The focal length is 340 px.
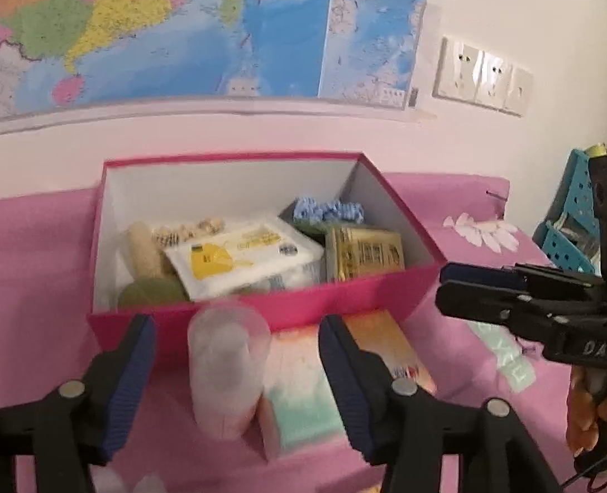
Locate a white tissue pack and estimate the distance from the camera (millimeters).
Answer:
(243,255), 293 millimeters

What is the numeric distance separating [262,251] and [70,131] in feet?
0.79

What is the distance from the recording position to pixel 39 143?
0.911 ft

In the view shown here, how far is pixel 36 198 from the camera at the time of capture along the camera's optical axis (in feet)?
0.98

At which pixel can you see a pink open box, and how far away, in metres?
(372, 287), 0.256 metres

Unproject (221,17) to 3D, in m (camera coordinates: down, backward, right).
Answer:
(-0.224, -0.275, -0.070)

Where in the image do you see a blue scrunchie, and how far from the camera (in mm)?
(328,210), 366 mm

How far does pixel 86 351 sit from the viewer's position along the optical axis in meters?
0.24

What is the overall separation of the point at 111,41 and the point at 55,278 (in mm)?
255

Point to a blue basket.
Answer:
[568, 231]

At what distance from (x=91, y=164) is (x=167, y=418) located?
280mm

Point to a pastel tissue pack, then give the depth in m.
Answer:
(299,387), 0.211 m

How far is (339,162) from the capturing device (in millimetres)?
385

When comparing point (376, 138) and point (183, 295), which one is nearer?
point (183, 295)

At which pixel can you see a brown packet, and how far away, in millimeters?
(364, 252), 308 millimeters

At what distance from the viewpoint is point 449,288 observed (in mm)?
172

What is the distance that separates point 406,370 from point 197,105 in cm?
31.9

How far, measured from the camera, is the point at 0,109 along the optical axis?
231mm

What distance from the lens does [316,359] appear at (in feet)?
0.76

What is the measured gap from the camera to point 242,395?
0.18 m

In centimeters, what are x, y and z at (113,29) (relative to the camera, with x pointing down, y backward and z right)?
(-20.8, -24.0, -16.9)

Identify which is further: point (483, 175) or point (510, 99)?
point (483, 175)

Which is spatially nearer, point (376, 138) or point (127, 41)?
point (127, 41)
